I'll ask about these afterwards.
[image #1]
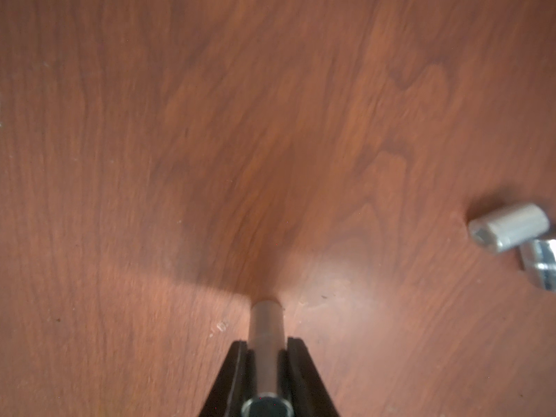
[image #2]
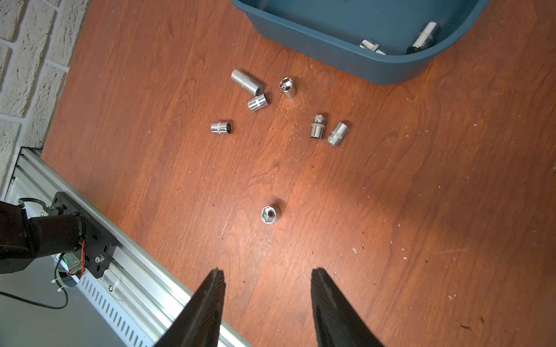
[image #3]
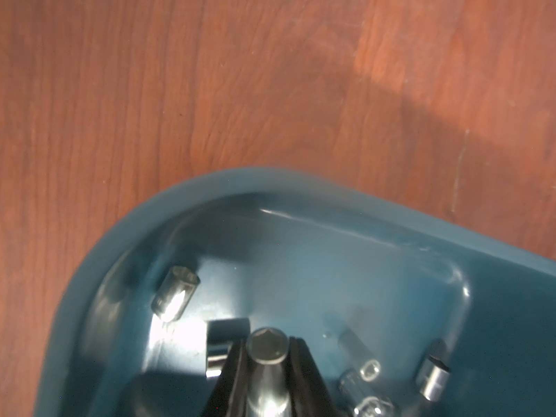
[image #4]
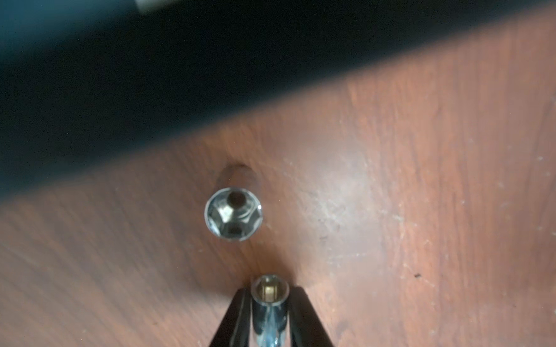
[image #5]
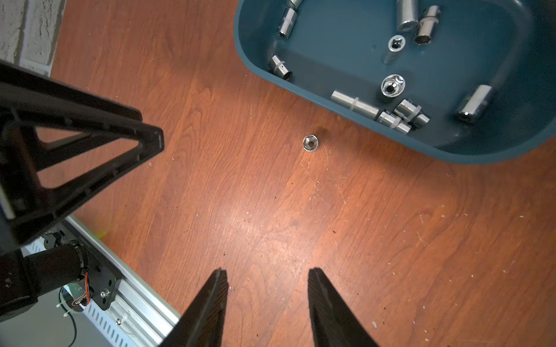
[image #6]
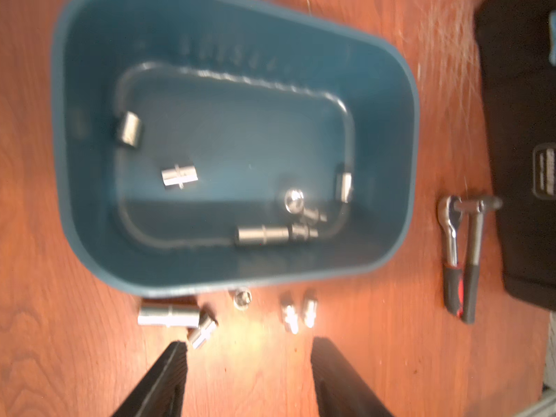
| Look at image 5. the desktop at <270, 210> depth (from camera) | 24.3 centimeters. |
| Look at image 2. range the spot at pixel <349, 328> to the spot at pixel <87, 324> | 49.1 centimeters. |
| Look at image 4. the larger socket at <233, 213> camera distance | 6.8 centimeters. |
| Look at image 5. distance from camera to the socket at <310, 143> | 22.3 centimeters. |
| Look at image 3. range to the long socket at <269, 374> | 7.5 centimeters. |
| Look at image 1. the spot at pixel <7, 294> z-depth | 12.1 centimeters. |
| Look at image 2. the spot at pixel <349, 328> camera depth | 6.1 centimeters. |
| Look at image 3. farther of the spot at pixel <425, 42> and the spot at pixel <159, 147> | The spot at pixel <425, 42>. |
